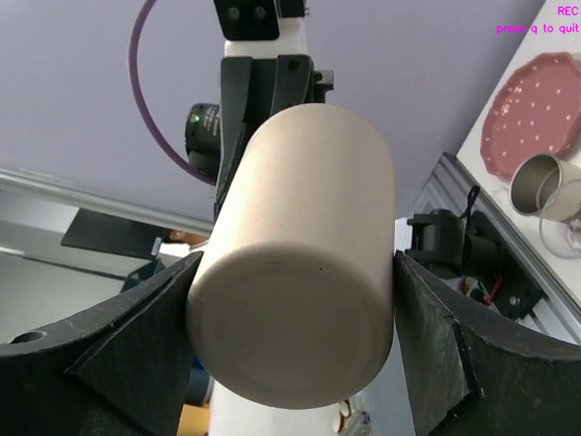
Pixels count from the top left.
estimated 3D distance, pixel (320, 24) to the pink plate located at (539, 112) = 38 cm
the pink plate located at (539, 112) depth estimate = 58 cm
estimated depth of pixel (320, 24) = 69 cm
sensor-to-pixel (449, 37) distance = 70 cm
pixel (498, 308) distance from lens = 57 cm
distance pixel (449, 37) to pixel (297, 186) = 71 cm
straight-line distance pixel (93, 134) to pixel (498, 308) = 75 cm
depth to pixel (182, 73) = 71 cm
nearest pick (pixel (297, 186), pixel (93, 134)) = Pixel (297, 186)
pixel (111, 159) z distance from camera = 80 cm
